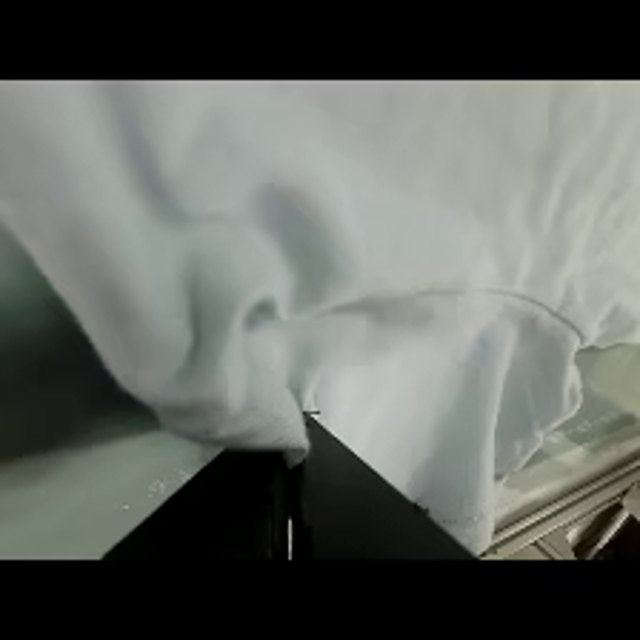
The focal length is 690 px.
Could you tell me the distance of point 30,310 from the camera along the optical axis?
11.5 cm

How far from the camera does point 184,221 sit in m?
0.124

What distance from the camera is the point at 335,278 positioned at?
6.03 inches
